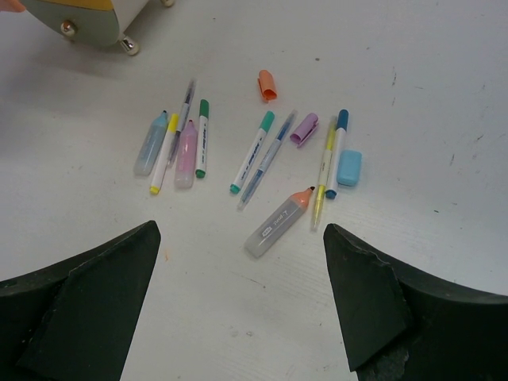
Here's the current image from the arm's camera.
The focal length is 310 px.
By how much, and which way, is the pens off to the side of the gripper, in metres?
right: 0.003 m
From the camera, how far is the pens, in metres?
around 0.396 m
